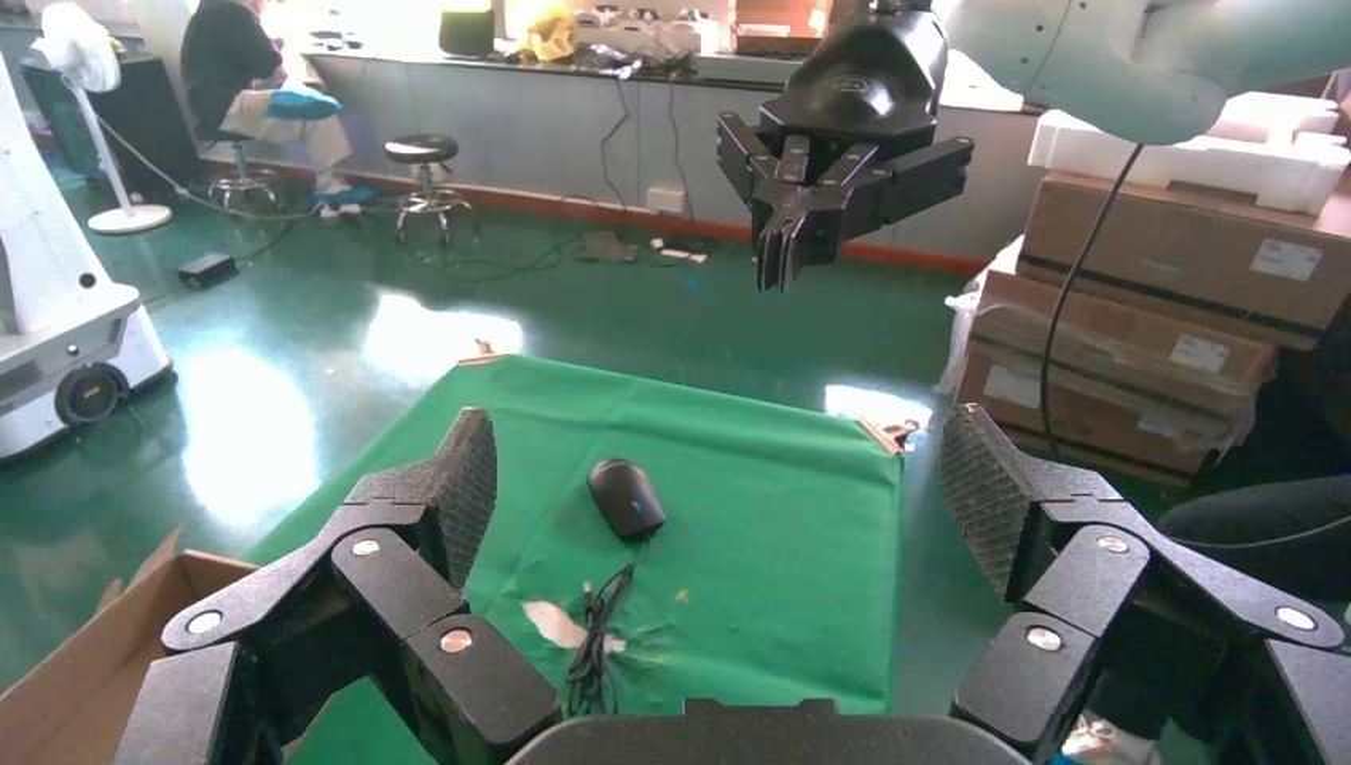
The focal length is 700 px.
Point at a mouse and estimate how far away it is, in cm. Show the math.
Location: (625, 496)
Edges: (606, 459), (646, 540)
Span in the image = √((646 - 606)² + (540 - 459)²) = 90 px
Real span ≈ 9.1 cm
Depth = focal length · real span / span in the image = 700 · 9.1 / 90 = 70.8 cm
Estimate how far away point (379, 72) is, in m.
3.22
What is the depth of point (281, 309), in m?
2.47
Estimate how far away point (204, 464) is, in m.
1.77
